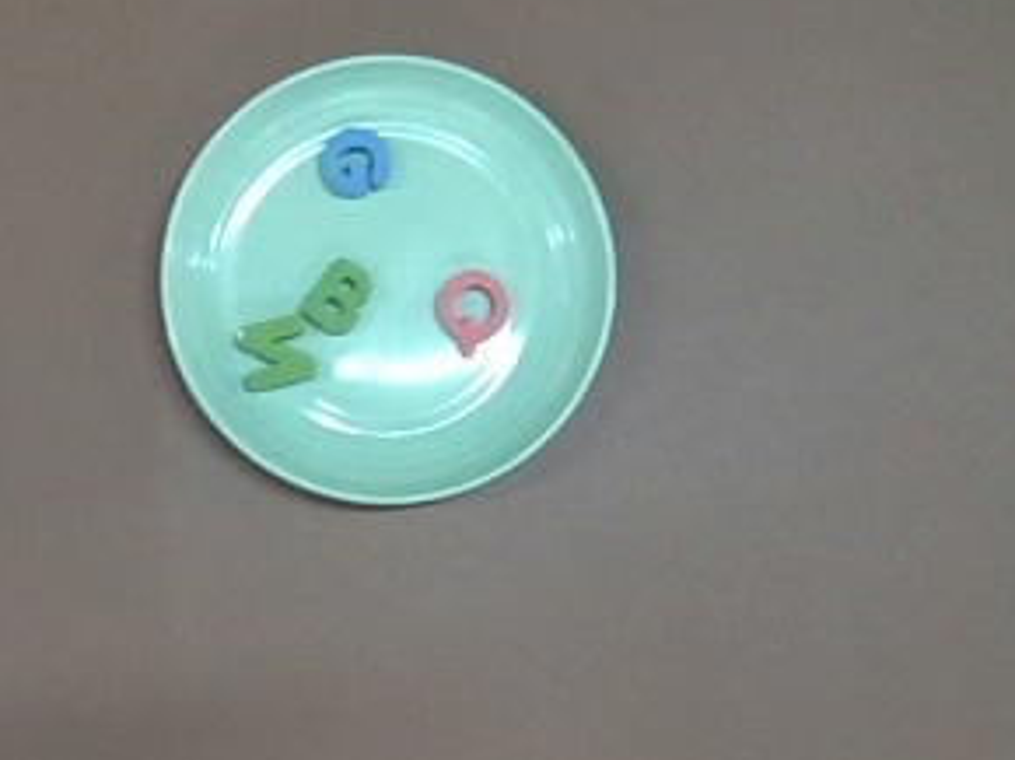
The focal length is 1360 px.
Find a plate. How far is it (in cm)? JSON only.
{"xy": [386, 271], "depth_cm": 60.9}
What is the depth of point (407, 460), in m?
0.598
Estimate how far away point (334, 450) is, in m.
0.600
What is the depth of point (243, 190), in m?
0.608
